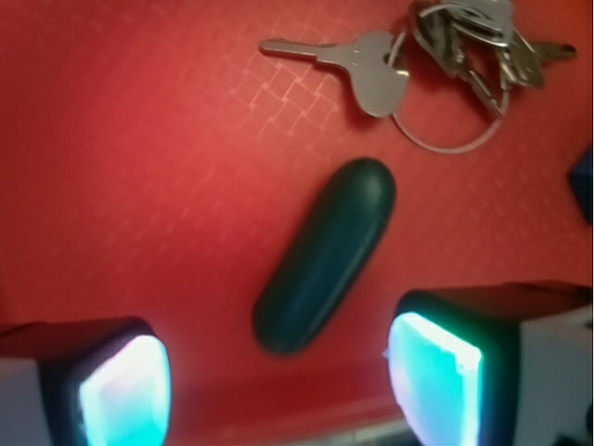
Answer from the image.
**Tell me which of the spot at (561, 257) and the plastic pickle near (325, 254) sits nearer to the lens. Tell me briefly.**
Going with the plastic pickle near (325, 254).

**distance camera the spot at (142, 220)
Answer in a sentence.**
The spot at (142, 220) sits about 11.5 centimetres away.

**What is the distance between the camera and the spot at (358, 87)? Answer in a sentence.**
I'd say 10.3 centimetres.

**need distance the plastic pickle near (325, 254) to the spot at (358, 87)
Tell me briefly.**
Around 5.8 centimetres.

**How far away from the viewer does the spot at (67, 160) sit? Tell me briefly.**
Roughly 11.0 centimetres from the viewpoint.

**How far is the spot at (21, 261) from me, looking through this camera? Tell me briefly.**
11.4 centimetres.

